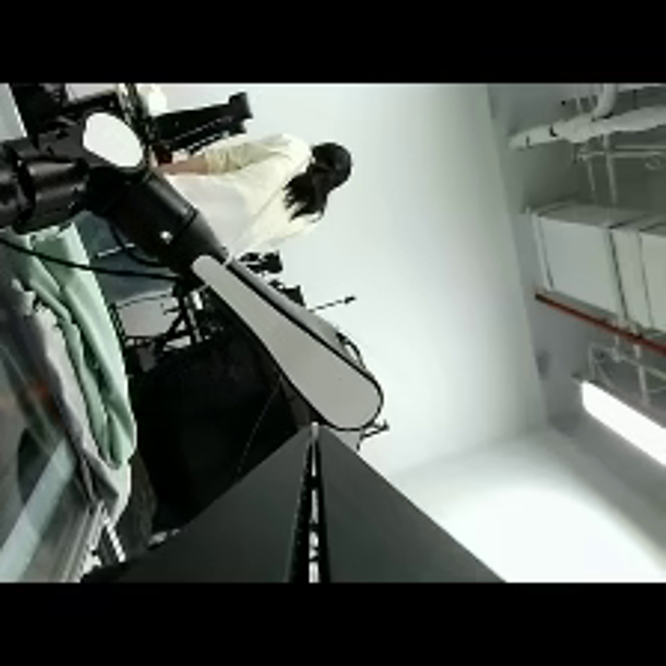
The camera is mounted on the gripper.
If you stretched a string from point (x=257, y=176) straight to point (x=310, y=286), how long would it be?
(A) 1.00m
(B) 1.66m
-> (B) 1.66m
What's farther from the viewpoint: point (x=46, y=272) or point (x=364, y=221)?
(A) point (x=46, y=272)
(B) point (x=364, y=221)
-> (B) point (x=364, y=221)
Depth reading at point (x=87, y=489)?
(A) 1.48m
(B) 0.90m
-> (B) 0.90m
